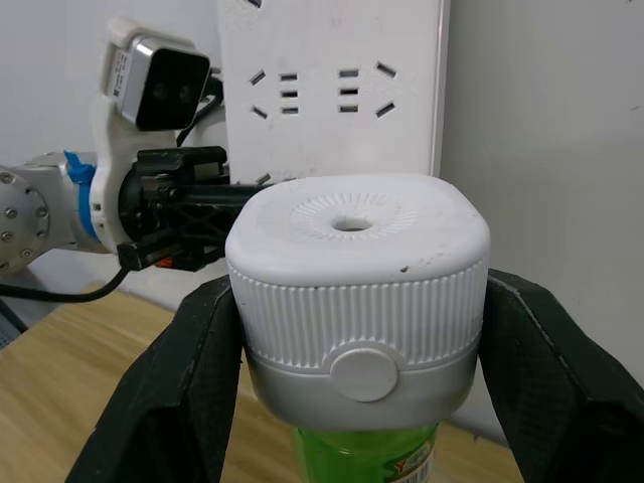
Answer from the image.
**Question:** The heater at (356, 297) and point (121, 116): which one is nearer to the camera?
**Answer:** the heater at (356, 297)

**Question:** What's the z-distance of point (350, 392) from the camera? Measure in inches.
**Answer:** 3.0 in

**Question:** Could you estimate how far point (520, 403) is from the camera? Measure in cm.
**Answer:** 7.3 cm

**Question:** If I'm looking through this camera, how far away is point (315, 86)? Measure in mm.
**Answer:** 172 mm

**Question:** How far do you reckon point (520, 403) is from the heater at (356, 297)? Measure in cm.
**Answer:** 3.7 cm

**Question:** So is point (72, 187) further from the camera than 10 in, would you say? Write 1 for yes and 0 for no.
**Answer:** 0

